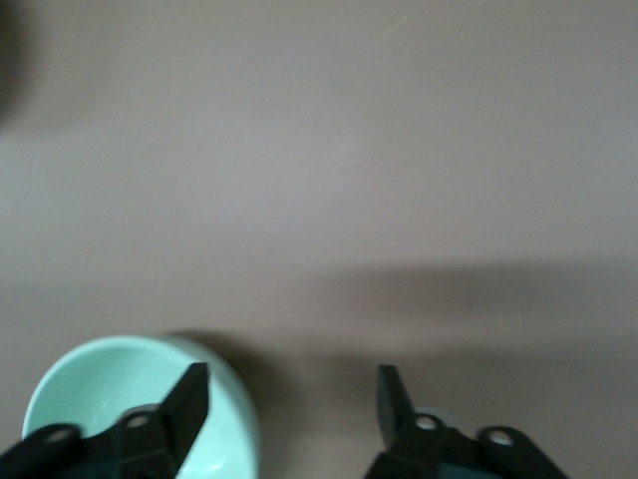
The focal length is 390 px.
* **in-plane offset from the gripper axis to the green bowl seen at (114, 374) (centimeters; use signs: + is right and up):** -12.0, -3.4
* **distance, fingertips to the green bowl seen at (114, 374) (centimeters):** 14.6
